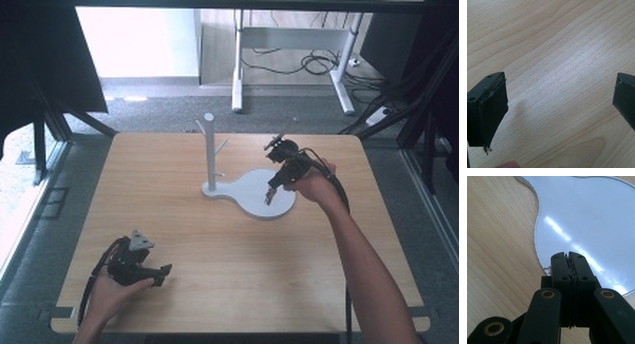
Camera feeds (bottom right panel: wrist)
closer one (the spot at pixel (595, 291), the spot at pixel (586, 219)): the spot at pixel (595, 291)
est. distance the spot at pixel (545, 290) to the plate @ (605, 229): 18 cm
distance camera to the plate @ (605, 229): 23 cm
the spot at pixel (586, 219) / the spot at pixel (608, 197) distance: 4 cm
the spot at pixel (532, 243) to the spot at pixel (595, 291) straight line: 17 cm
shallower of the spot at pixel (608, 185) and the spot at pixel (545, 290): the spot at pixel (545, 290)
